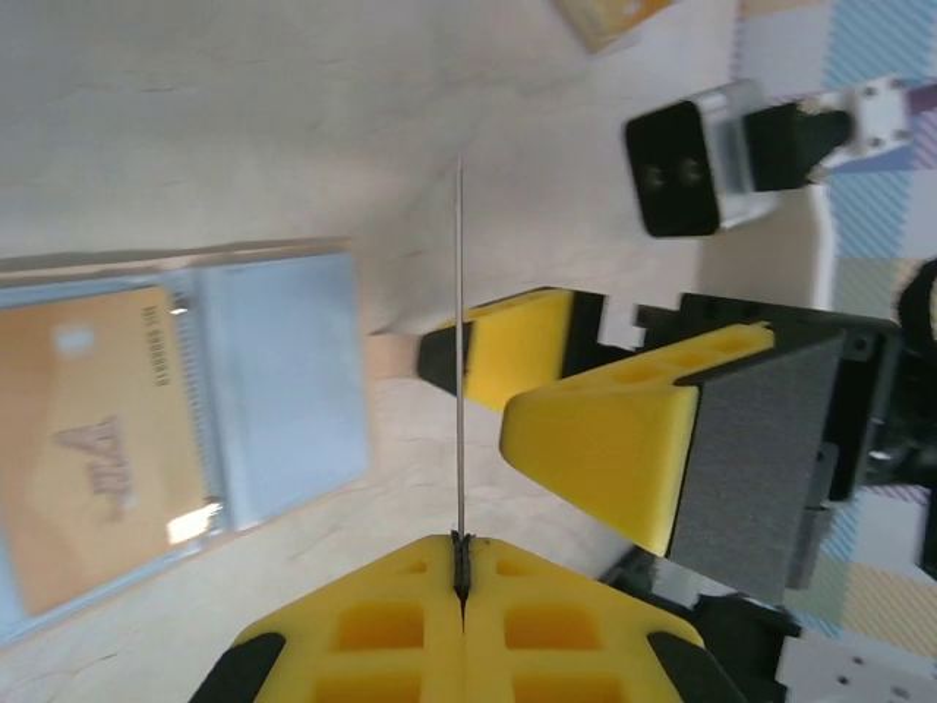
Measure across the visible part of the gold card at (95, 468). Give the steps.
Real size ≈ 8.5 cm
Edges: (66, 300), (115, 577)
Apparent size = sqrt((115 - 66)^2 + (577 - 300)^2) = 281 px
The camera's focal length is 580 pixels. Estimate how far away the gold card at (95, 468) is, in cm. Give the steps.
Depth = focal length * real size / apparent size = 580 * 8.5 / 281 = 17.5 cm
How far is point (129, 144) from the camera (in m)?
0.170
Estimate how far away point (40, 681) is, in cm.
17.0
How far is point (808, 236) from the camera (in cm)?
16.3
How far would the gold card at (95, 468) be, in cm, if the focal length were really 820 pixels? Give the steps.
Depth = focal length * real size / apparent size = 820 * 8.5 / 281 = 24.8 cm
